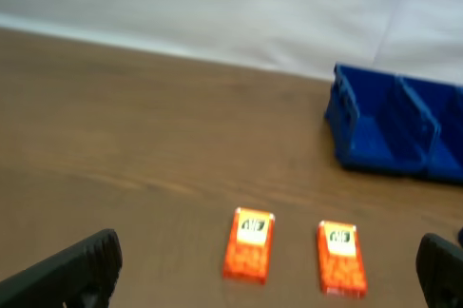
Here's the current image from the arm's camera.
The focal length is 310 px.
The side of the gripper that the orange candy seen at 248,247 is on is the left.
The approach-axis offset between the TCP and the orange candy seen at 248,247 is 4.8 inches.
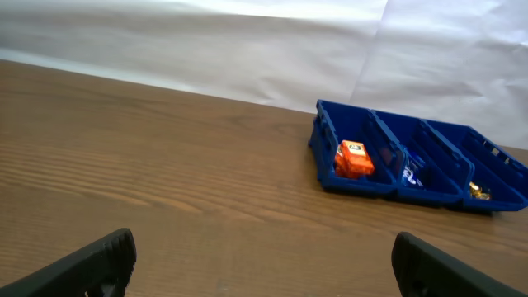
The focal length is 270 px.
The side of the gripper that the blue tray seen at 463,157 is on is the right.
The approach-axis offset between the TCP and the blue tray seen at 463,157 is 11.1 inches.
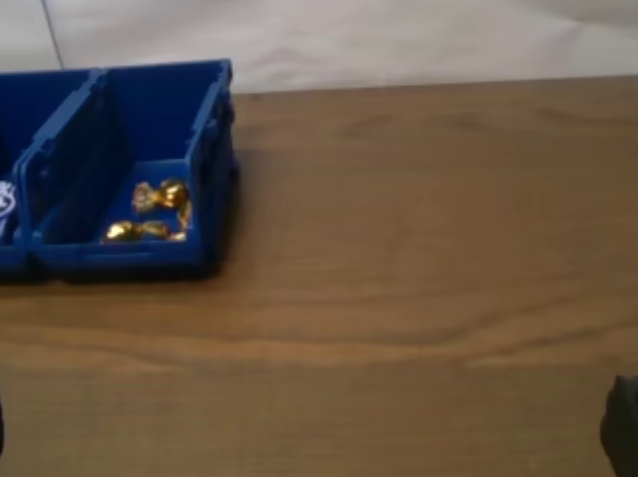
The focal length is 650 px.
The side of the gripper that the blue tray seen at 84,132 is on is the left.
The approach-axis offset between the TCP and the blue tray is 12.1 inches.
